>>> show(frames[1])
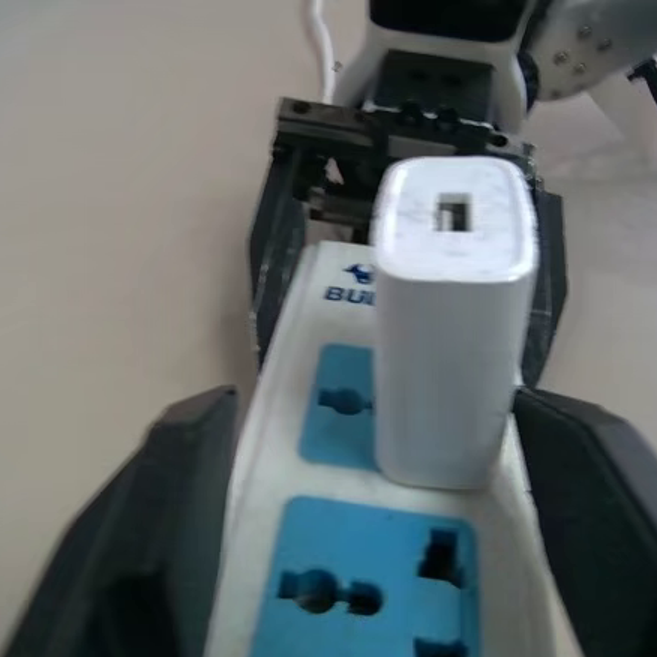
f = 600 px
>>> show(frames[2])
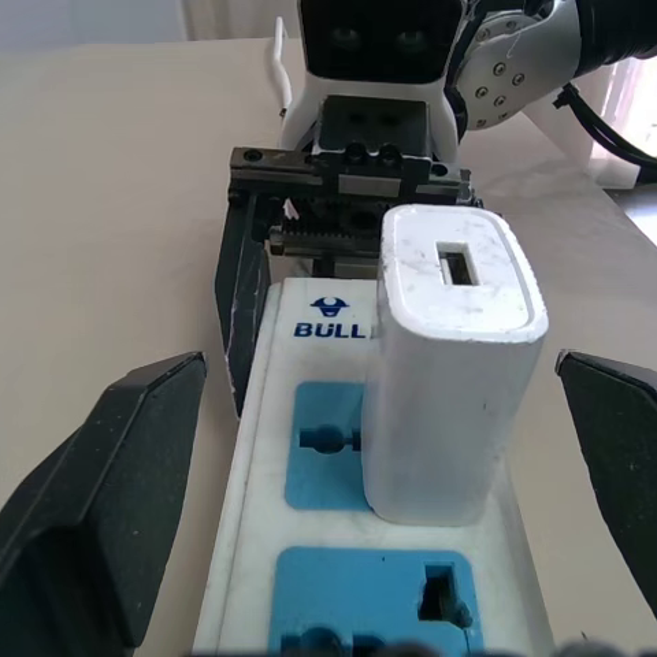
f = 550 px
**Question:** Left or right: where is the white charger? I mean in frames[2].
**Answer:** right

